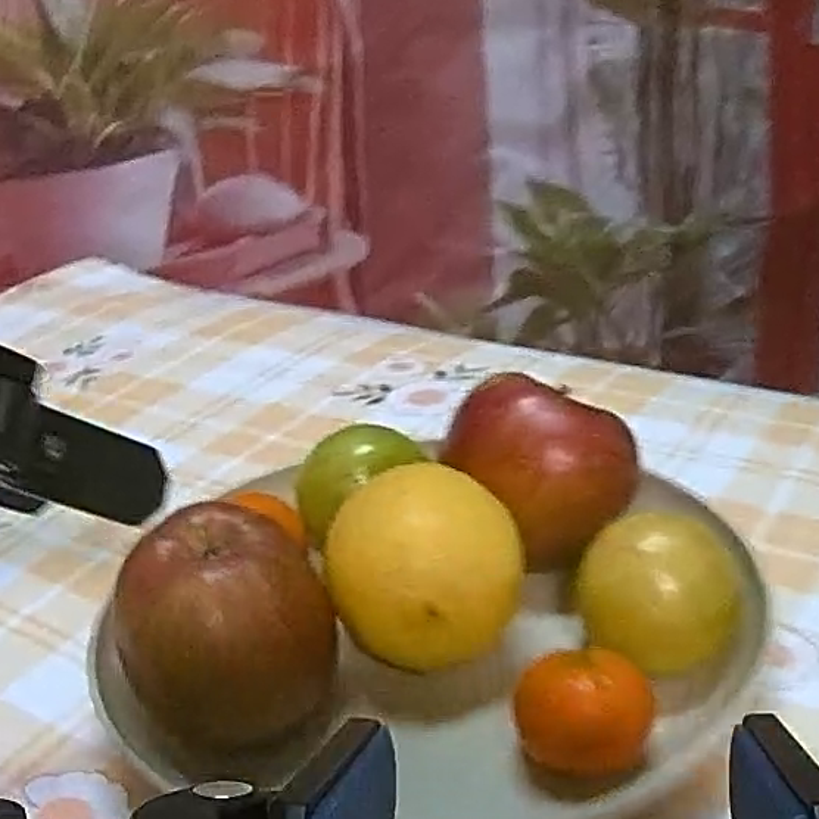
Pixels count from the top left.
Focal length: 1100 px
Which way across the photo must the brownish-red apple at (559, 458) be dragged so that it reaches the little round yellow fruit at (420, 545)? Answer right or left.

Left

As seen in the frame, should the beige plate at (469, 791) be carried up or down to reach the brownish-red apple?

Up

So if the little round yellow fruit at (420, 545) were to go to where the beige plate at (469, 791) is, what's that move in the camera's left/right, up/down and forward/back?

0.01 m to the right; 0.06 m down; 0.02 m back

Does the little round yellow fruit at (420, 545) measure over 0.084 m across?

No

